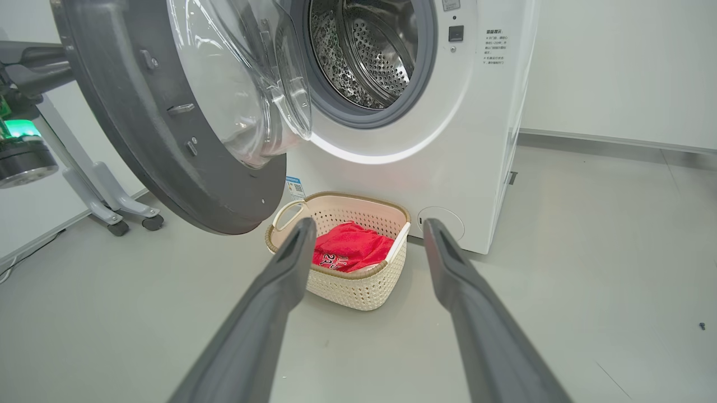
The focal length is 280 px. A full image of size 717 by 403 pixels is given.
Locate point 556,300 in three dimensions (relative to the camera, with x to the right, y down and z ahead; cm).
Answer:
(38.6, 15.0, 52.2)

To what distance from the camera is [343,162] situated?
2.100 ft

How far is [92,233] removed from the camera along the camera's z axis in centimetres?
100.0

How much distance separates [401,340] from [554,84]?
2.947 ft

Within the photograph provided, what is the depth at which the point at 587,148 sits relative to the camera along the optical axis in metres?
0.928

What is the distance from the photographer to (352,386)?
46.3 cm

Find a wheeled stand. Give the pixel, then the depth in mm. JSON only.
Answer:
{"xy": [112, 190], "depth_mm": 953}

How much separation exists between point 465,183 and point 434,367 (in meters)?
0.336

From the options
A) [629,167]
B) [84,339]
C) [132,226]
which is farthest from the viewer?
[132,226]

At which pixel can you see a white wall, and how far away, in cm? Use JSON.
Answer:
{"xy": [617, 67], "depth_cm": 72.7}

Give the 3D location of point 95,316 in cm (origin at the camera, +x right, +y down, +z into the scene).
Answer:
(-64.8, 23.2, 66.1)

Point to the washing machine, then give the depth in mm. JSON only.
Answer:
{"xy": [476, 139], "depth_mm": 467}

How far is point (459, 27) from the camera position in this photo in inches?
15.61

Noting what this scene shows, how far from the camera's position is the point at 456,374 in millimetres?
451

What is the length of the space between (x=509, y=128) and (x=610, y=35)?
61.0 centimetres

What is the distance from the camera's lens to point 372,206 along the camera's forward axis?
642 millimetres

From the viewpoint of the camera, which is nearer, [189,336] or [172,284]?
[189,336]

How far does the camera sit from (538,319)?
50.0 cm

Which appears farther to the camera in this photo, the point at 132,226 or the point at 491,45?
the point at 132,226

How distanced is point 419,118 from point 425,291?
0.350m
